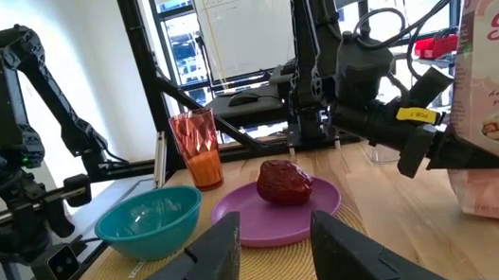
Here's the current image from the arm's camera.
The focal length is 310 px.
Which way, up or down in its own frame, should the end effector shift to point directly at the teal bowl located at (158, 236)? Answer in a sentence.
To aim directly at the teal bowl located at (158, 236), the end effector must shift, in its own frame, down.
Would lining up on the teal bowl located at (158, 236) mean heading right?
No
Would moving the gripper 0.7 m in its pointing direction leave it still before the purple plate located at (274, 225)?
No
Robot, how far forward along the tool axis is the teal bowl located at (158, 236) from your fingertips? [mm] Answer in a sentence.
Moving straight along its axis, the tool tip reaches the level of the teal bowl located at (158, 236) after 236 mm.
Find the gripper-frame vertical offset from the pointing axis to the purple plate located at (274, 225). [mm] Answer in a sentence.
The up/down move of the end effector in its own frame that lines it up with the purple plate located at (274, 225) is 174 mm down.
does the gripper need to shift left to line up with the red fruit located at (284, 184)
No
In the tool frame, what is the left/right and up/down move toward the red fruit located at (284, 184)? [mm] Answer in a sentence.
In the tool frame, pointing the fingers straight at the red fruit located at (284, 184) calls for a shift of 43 mm right and 124 mm down.
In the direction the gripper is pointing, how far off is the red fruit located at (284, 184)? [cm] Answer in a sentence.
In the gripper's forward direction, the gap from the tips to the red fruit located at (284, 184) measures 33 cm.
